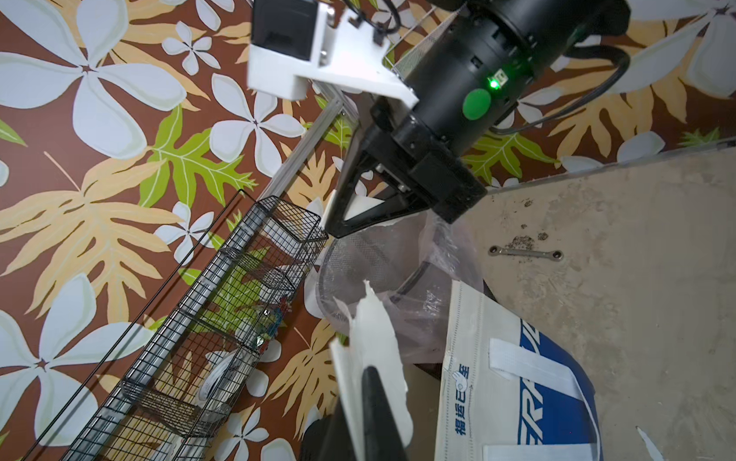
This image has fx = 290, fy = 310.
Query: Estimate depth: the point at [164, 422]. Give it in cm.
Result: 49 cm
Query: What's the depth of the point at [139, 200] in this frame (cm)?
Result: 49 cm
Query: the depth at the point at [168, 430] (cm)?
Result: 49 cm
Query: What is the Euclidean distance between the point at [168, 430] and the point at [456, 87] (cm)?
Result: 64 cm
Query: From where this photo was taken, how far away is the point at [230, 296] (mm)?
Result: 575 mm
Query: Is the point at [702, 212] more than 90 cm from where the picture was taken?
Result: no
